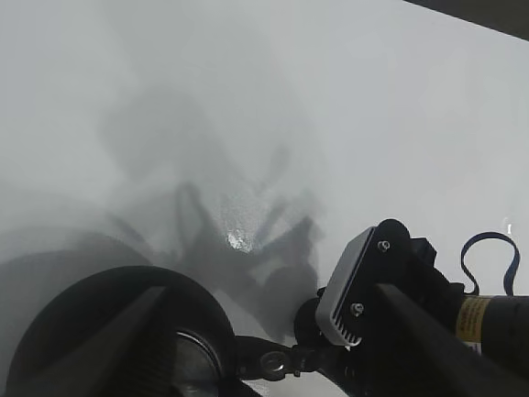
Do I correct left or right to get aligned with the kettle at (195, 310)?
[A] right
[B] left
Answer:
[B] left
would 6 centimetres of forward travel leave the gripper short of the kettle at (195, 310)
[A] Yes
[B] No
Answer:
[A] Yes
